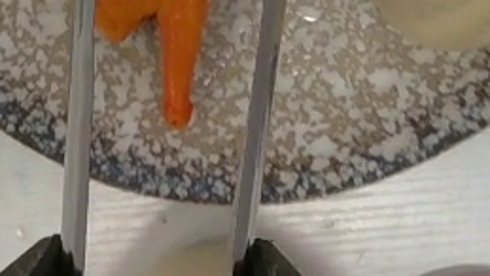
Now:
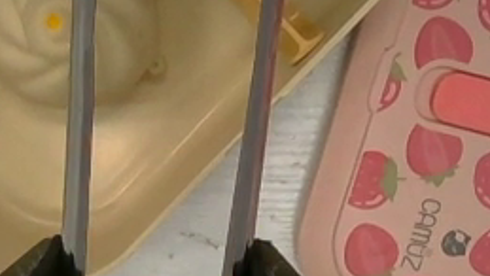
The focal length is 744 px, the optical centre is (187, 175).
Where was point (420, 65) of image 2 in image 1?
out of view
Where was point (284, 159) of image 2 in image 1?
out of view
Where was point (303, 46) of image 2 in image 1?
out of view
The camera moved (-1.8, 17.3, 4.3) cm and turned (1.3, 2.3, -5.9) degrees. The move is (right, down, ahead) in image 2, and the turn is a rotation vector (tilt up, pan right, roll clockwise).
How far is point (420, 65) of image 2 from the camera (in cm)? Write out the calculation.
Same point in image 1: out of view, so can't triangulate
Estimated depth ≈ 25.6 cm
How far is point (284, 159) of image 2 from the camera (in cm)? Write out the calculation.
Same point in image 1: out of view, so can't triangulate
Estimated depth ≈ 27.4 cm
